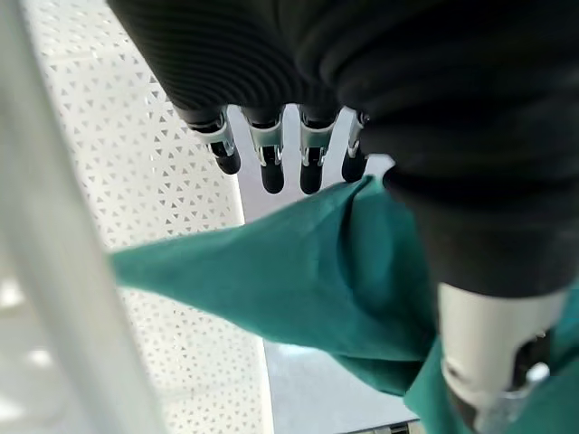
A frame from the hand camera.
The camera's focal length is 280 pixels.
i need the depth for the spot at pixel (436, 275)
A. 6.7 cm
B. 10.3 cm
A
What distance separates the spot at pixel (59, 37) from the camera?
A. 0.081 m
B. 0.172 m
B
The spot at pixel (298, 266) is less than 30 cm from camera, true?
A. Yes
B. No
A
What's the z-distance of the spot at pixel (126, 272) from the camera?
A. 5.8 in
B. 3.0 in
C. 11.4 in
A
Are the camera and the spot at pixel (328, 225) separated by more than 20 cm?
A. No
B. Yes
A
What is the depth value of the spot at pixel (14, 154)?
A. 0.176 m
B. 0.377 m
A
